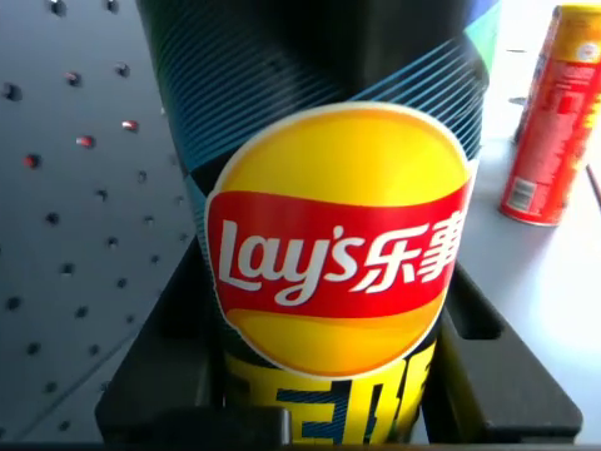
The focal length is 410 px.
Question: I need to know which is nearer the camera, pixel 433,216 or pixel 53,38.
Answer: Pixel 433,216 is in front.

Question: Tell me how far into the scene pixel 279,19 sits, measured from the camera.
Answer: 48 mm.

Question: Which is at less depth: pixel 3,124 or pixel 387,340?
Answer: Pixel 387,340 is closer to the camera.

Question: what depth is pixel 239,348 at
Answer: It's about 71 mm away.

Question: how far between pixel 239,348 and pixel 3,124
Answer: 139 mm or so.

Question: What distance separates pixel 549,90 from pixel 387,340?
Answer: About 425 mm apart.

